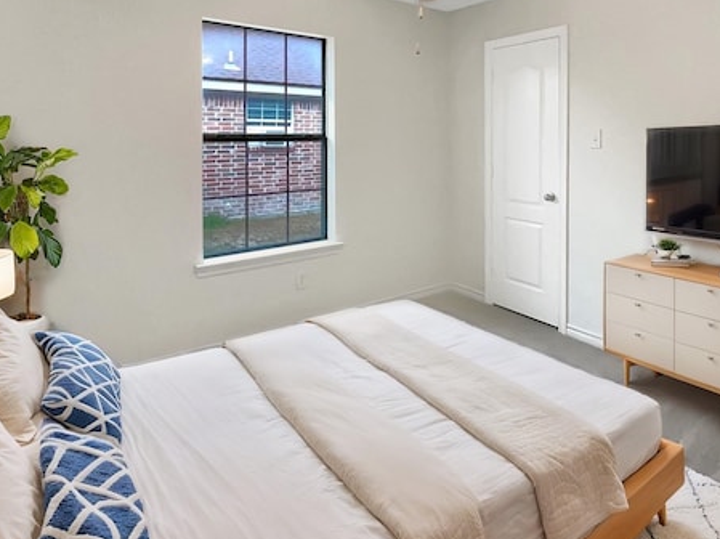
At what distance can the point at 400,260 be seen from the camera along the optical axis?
15.4 ft

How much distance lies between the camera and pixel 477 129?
4575 mm

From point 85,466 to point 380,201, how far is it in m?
3.36

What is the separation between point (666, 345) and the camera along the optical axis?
2903mm

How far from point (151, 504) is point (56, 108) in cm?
250

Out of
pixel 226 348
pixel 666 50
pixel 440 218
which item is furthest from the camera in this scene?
pixel 440 218

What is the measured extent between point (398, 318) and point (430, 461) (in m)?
1.22

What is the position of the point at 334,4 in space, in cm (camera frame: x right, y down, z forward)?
(-19, -200, 395)

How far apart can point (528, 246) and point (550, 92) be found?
1.21 metres

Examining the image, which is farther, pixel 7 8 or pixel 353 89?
pixel 353 89

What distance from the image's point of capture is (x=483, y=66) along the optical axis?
4387mm

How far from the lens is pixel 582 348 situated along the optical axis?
3732mm

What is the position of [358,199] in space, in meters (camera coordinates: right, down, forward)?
(-0.01, -0.57, 4.33)

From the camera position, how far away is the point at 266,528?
1359mm

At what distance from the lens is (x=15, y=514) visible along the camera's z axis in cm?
114

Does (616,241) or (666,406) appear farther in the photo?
(616,241)

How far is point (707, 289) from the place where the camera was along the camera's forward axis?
267 centimetres

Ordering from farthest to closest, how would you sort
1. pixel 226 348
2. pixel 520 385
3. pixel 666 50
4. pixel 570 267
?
pixel 570 267 > pixel 666 50 > pixel 226 348 > pixel 520 385

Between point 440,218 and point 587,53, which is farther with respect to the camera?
point 440,218

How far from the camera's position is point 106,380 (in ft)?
6.28

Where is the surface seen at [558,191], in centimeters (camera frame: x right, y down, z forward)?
(151, -59, 393)

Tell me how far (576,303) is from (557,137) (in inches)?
49.5

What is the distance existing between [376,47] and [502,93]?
1101 mm
